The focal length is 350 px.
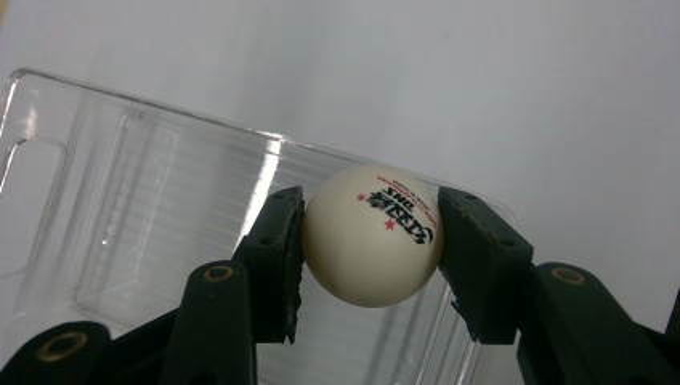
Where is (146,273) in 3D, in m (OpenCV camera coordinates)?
(-0.144, 0.060, 0.258)

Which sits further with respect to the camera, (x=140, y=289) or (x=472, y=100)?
(x=140, y=289)

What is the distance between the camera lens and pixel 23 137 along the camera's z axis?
0.28m

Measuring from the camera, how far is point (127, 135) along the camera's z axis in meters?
0.26

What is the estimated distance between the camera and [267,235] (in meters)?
0.07

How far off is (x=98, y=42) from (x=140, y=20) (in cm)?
3.9

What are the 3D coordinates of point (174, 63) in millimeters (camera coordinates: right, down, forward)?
(-124, -96, 258)

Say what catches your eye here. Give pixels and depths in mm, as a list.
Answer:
- white ball [372,235]: 71 mm

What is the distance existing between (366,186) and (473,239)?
26 millimetres

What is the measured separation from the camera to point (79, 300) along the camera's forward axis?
0.879ft

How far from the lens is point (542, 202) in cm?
21.7

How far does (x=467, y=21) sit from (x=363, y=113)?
0.09 meters

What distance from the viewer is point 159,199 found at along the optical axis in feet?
0.84

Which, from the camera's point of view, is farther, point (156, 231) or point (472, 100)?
point (156, 231)

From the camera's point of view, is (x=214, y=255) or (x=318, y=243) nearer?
(x=318, y=243)

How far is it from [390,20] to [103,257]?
0.896 feet

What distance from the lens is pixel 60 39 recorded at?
0.898ft

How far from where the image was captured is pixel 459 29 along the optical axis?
22.7 cm
